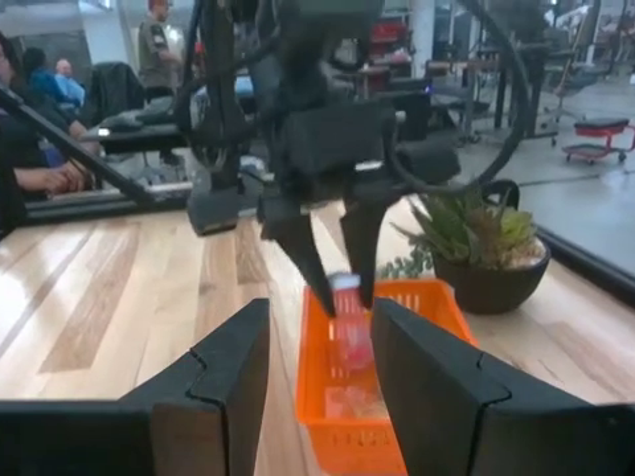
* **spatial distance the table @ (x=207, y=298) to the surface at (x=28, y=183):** 452 mm
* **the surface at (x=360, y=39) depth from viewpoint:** 238 mm
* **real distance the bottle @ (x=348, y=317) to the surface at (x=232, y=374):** 238 mm
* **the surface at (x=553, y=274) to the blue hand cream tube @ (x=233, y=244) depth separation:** not found
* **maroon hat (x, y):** maroon hat not found
